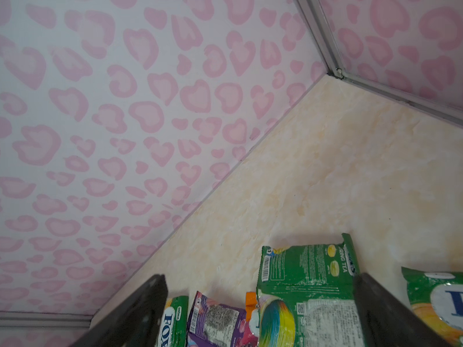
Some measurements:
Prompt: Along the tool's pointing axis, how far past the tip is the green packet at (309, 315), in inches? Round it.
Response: 3

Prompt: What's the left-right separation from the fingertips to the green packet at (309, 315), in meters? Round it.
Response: right: 0.07

